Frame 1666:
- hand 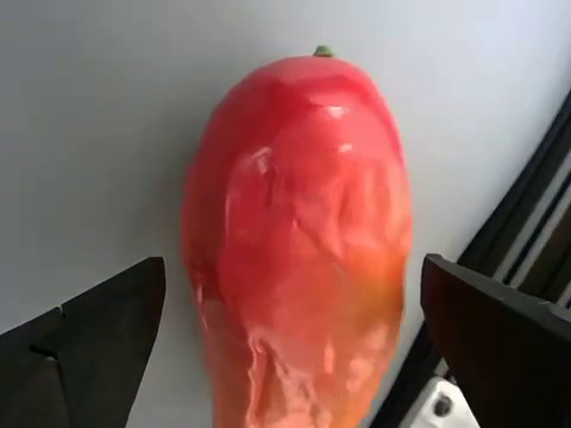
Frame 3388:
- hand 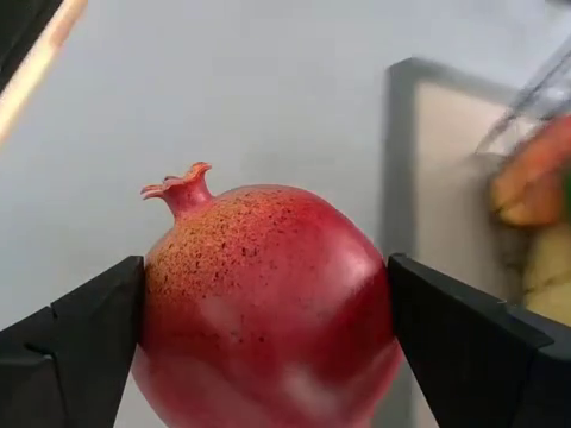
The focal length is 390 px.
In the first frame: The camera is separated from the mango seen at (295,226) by 8.3 cm.
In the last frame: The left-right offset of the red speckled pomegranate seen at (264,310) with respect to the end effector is 0.4 cm to the left.
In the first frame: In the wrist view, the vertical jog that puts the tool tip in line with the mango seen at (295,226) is 2.4 cm up.
